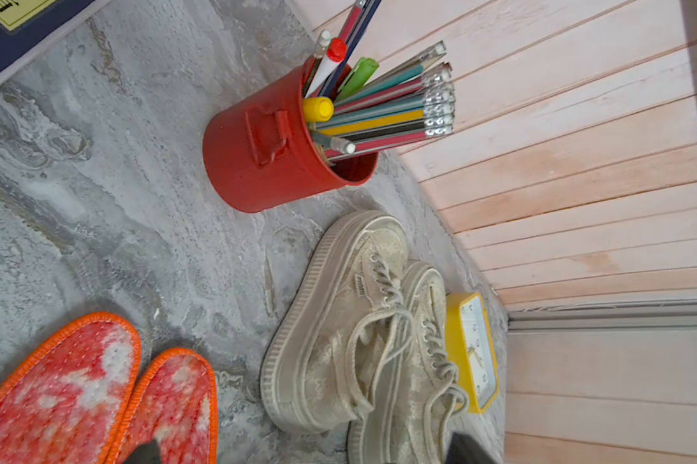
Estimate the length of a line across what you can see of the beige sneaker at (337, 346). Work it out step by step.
Actual span ≈ 22.6 cm
Opposite edges: (296, 433), (398, 222)
Span in pixels = √((398 - 296)² + (433 - 222)²) = 234 px
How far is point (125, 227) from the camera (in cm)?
30.0
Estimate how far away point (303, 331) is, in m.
0.38
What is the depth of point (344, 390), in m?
0.35
